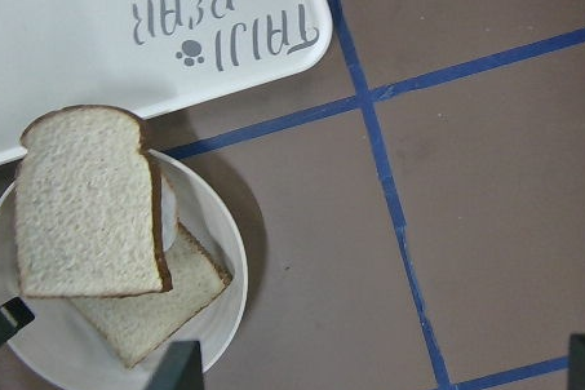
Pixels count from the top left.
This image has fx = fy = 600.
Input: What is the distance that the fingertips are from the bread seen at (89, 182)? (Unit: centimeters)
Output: 31.6 cm
